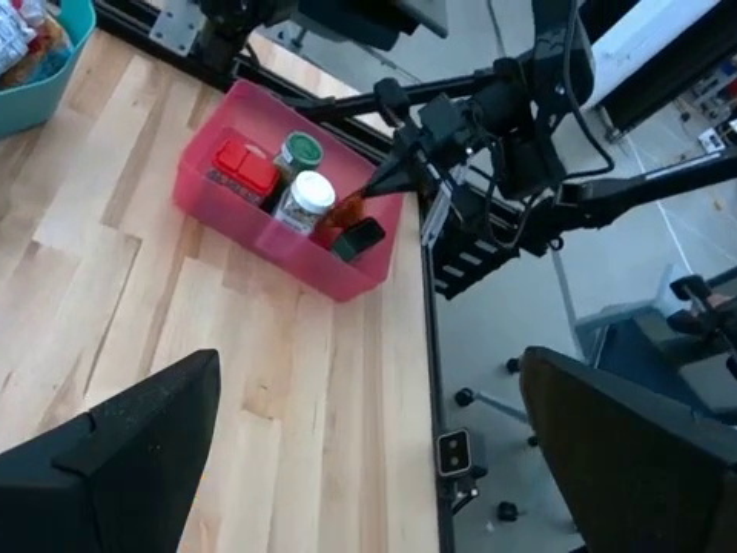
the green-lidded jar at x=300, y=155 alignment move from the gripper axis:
Left 0.040 meters / up 0.001 meters.
